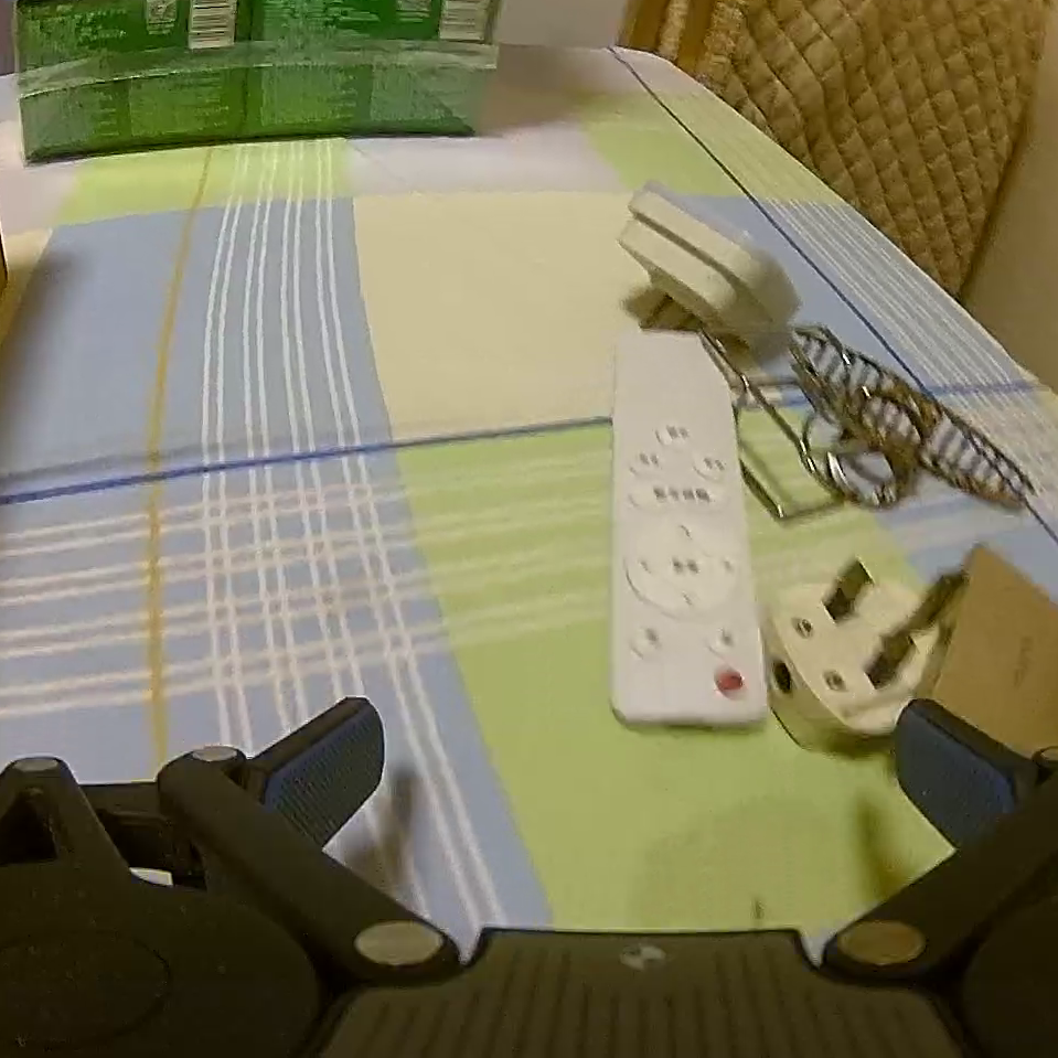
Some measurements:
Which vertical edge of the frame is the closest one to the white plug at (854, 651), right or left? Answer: right
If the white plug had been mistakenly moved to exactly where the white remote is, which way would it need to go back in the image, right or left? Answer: right
